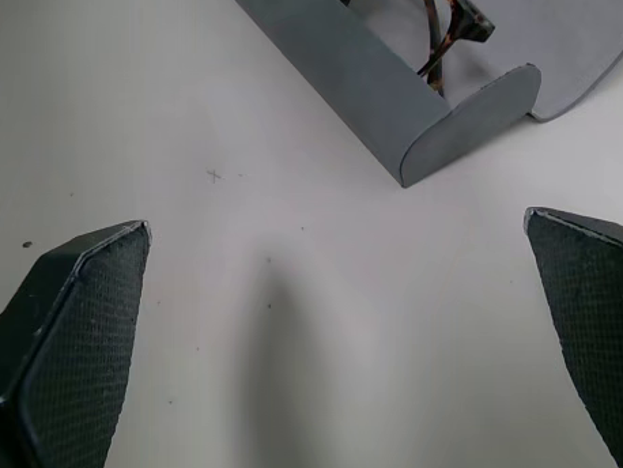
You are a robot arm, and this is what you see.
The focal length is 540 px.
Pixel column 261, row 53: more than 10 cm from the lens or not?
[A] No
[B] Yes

[B]

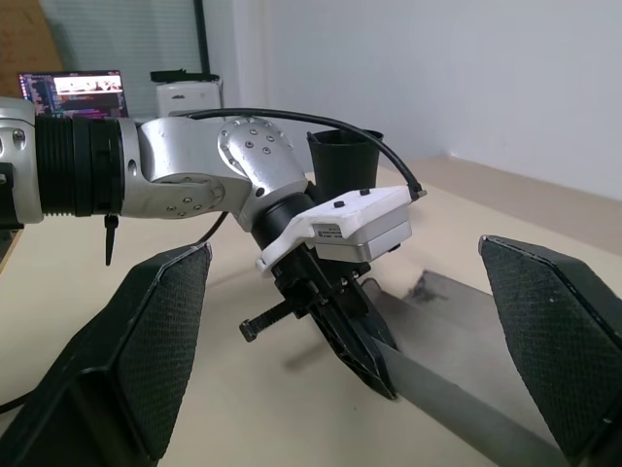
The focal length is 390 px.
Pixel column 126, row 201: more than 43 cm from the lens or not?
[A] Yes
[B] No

[B]

